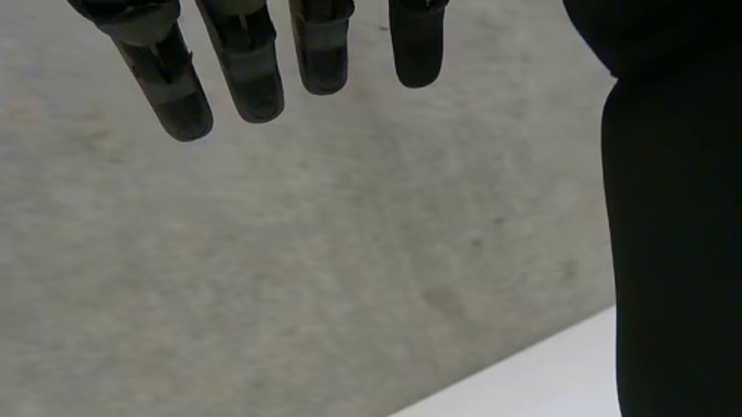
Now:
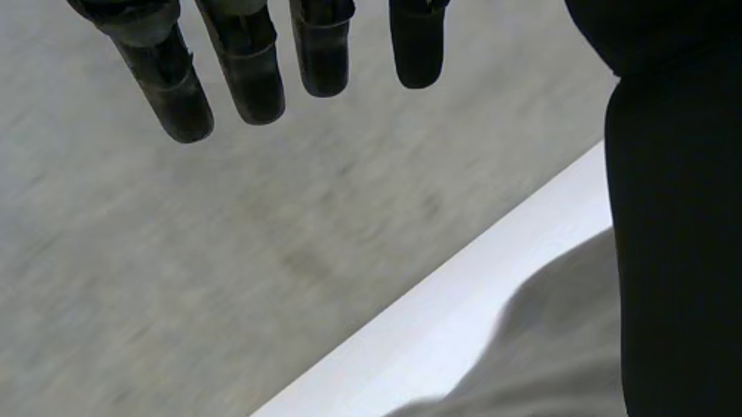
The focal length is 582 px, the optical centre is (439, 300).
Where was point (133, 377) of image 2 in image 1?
[272, 369]
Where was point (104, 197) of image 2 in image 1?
[289, 204]
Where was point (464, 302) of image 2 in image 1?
[593, 374]
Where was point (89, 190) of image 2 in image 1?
[279, 195]
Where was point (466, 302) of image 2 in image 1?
[595, 374]
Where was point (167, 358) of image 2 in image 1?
[305, 359]
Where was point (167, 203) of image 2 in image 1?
[339, 219]
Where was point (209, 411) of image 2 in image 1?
[328, 416]
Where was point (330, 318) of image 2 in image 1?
[453, 355]
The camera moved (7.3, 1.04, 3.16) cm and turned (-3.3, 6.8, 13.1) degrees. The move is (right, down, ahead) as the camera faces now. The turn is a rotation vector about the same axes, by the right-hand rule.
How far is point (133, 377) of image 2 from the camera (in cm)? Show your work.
Match in image 1: (272, 369)
Lens distortion: small
Without the rotation = (272, 369) rotated by (3.3, -6.8, -13.1) degrees = (214, 383)
Disparity in x = 214 - 133 = 81 px
Pixels from centre = 214 - 439 = -225 px
Depth = (focal length * move right - pixels from centre * move ahead) / disparity = (582 * 7.3 - (-225) * 3.16) / 81 = (4248.6 - (-711)) / 81 = 4959.6 / 81 = 61.2 cm
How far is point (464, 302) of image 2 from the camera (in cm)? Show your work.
Match in image 1: (593, 374)
Lens distortion: small
Without the rotation = (593, 374) rotated by (3.3, -6.8, -13.1) degrees = (530, 311)
Disparity in x = 530 - 464 = 66 px
Pixels from centre = 530 - 439 = 91 px
Depth = (focal length * move right - pixels from centre * move ahead) / disparity = (582 * 7.3 - 91 * 3.16) / 66 = (4248.6 - 287.56) / 66 = 3961.04 / 66 = 60.0 cm
